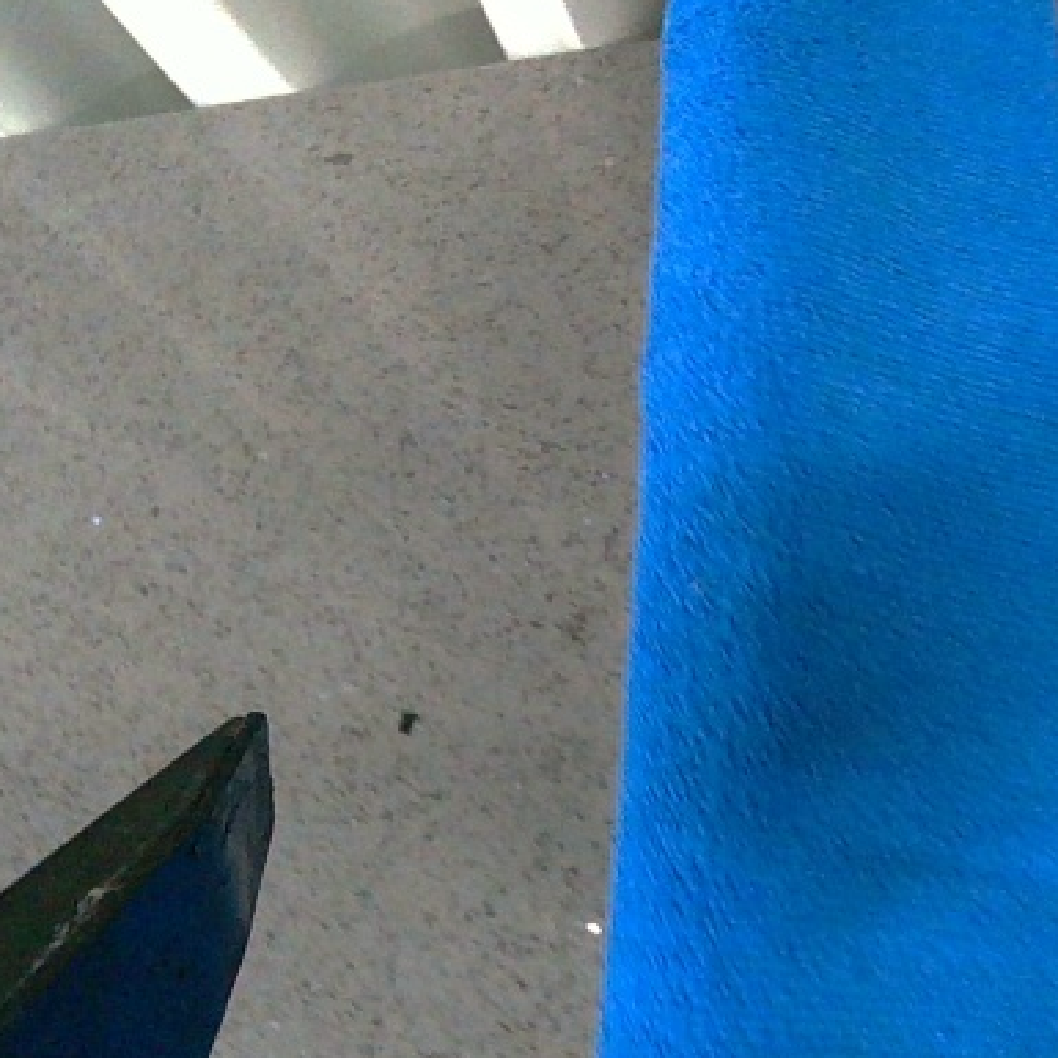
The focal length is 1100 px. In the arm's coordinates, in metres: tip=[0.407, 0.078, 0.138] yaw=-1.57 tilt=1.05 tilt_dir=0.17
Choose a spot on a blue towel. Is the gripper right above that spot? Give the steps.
Blue towel: pixel (875, 954)
Going straight down, the gripper lands at: (798, 913)
Error right in the picture ~ 0.011 m
Error up in the picture ~ -0.005 m
Picture right, in the arm's axes = (cos(yaw), sin(yaw)) = (cos(-1.57), sin(-1.57)) = (0.001, -1.000)
Picture up, in the arm's axes = (-sin(yaw), cos(yaw)) = (1.000, 0.001)
Move = error right * picture right + error up * picture up = 0.011 * (0.001, -1.000) + (-0.005) * (1.000, 0.001) = (-0.005, -0.011) m
Target = tip + move = (0.407, 0.078) + (-0.005, -0.011) = (0.402, 0.067) m
Distance to move = sqrt((-0.005)**2 + (-0.011)**2) = 0.012 m
Lined up (within 0.02 m)? 0.012 < 0.02, so yes
